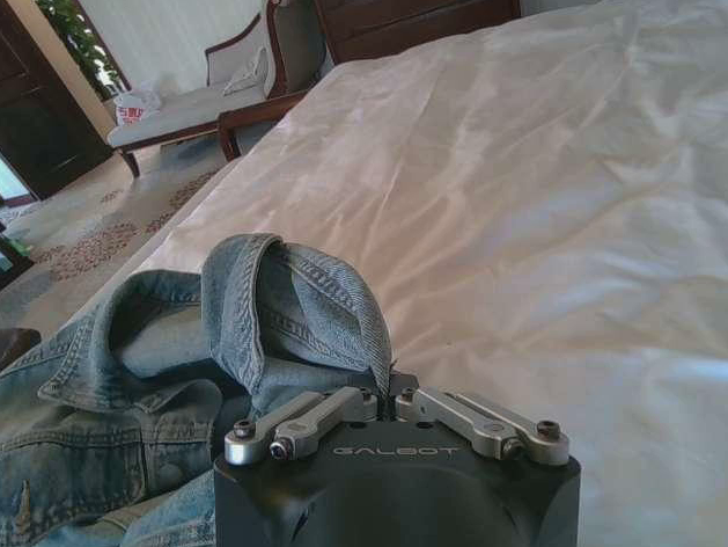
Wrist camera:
Q: Give me the range from the camera to pixel (663, 286). Tell me briefly.
A: Estimated at 41.8 cm.
Q: Compute the depth of pixel (450, 283) in camera coordinates. Tell me briefly.
A: About 50.9 cm.
Q: Distance of pixel (15, 233) from camera < 600 cm? Answer yes or no.
A: yes
Q: How far from the camera would you say pixel (314, 214) is? Tell me briefly.
A: 71.6 cm.
Q: What's the depth of pixel (674, 87) in this frame? Answer in a sentence.
A: I'd estimate 69.4 cm.
Q: How far apart are pixel (314, 214) and pixel (15, 233) in real space, point to point? Tell me briefly.
A: Approximately 389.5 cm.
Q: Please report the distance between the lens and pixel (572, 358). Tell me briefly.
A: 38.7 cm or so.
